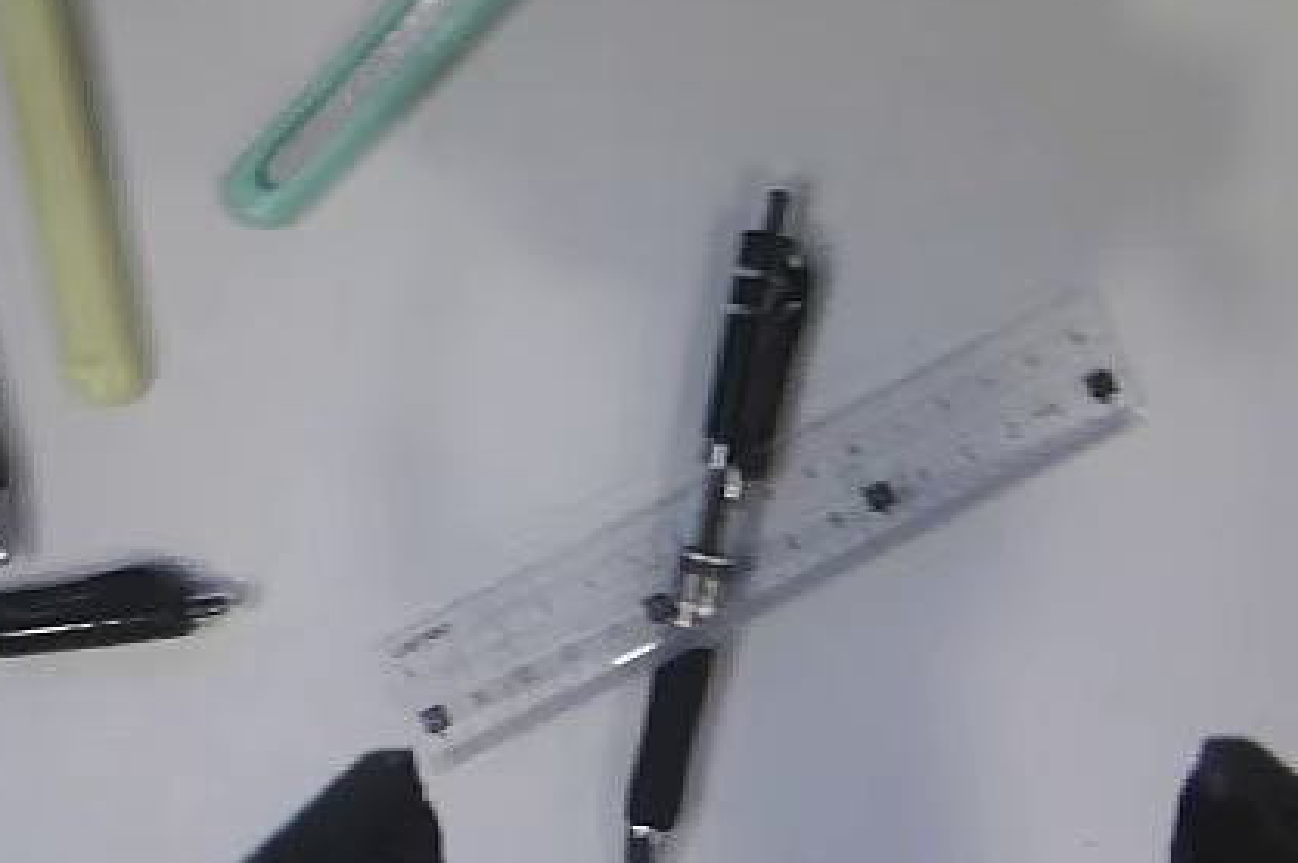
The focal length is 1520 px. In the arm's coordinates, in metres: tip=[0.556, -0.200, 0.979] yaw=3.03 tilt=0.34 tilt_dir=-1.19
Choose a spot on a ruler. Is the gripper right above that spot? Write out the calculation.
Ruler: at (1038, 389)
Where the gripper would land: (927, 479)
Gap right in the picture ~ 0.021 m
Gap up in the picture ~ 0.017 m
Picture right, in the arm's axes = (cos(yaw), sin(yaw)) = (cos(3.03), sin(3.03)) = (-0.994, 0.111)
Picture up, in the arm's axes = (-sin(yaw), cos(yaw)) = (-0.111, -0.994)
Move = gap right * picture right + gap up * picture up = 0.021 * (-0.994, 0.111) + 0.017 * (-0.111, -0.994) = (-0.023, -0.015) m
Target = tip + move = (0.556, -0.200) + (-0.023, -0.015) = (0.533, -0.215) m
Length of the move = sqrt((-0.023)**2 + (-0.015)**2) = 0.027 m
Lined up (within 0.02 m)? 0.027 >= 0.02, so no
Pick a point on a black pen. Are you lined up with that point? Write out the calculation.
Black pen: at (771, 280)
Where the gripper would land: (927, 479)
Gap right in the picture ~ -0.032 m
Gap up in the picture ~ 0.039 m
Picture right, in the arm's axes = (cos(yaw), sin(yaw)) = (cos(3.03), sin(3.03)) = (-0.994, 0.111)
Picture up, in the arm's axes = (-sin(yaw), cos(yaw)) = (-0.111, -0.994)
Move = gap right * picture right + gap up * picture up = -0.032 * (-0.994, 0.111) + 0.039 * (-0.111, -0.994) = (0.027, -0.042) m
Target = tip + move = (0.556, -0.200) + (0.027, -0.042) = (0.583, -0.242) m
Length of the move = sqrt(0.027**2 + (-0.042)**2) = 0.050 m
Lined up (within 0.02 m)? 0.050 >= 0.02, so no
